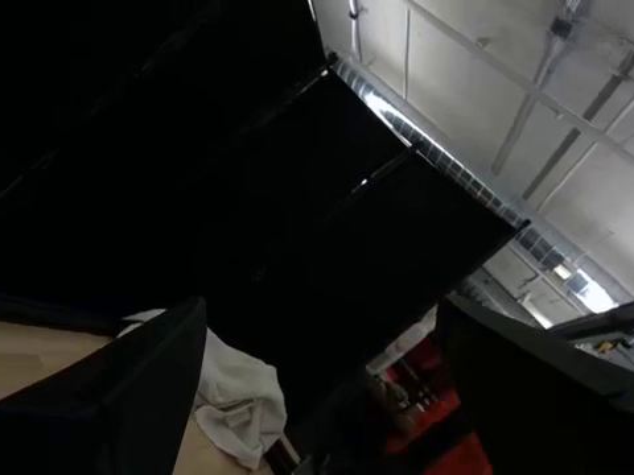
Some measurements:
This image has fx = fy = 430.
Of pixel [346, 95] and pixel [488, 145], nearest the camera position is pixel [346, 95].
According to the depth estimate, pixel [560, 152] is 9.0 ft from the camera.
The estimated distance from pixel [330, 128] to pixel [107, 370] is 5.8 ft.
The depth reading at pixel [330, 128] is 5.8 ft.
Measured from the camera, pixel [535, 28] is 7.6 ft away.
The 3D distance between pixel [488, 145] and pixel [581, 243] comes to 3.1 ft.
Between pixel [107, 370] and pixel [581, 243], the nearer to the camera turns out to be pixel [107, 370].
